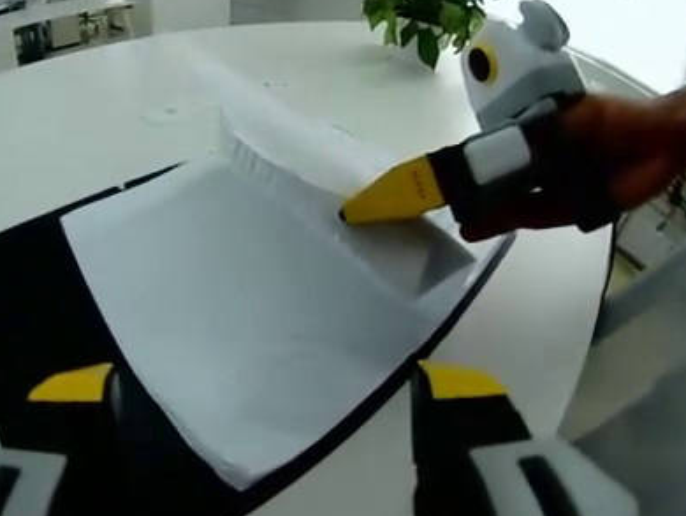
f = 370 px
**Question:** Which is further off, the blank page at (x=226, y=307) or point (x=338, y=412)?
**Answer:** The blank page at (x=226, y=307)

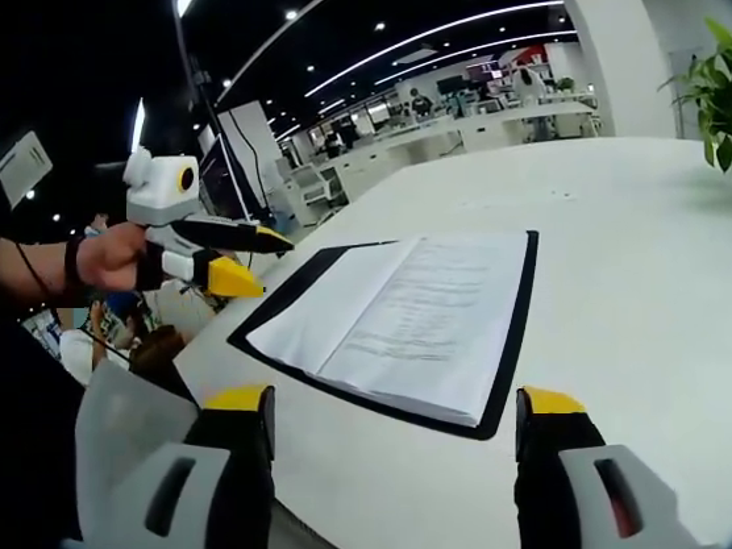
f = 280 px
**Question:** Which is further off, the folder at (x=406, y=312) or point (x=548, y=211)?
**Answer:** Point (x=548, y=211)

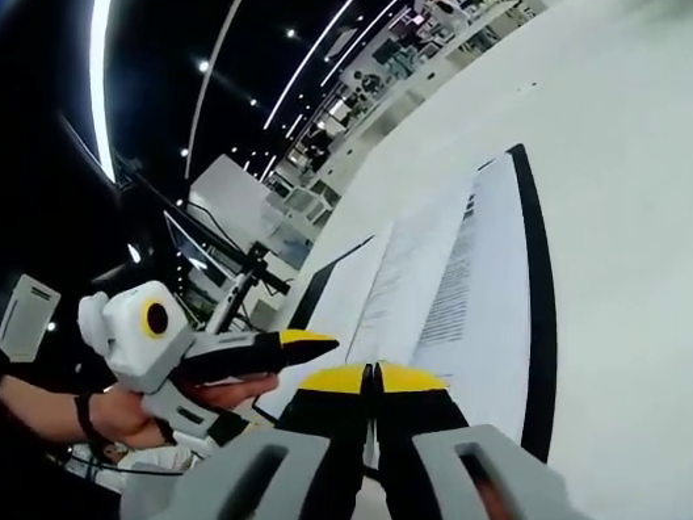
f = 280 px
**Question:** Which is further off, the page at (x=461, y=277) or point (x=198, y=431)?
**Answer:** The page at (x=461, y=277)

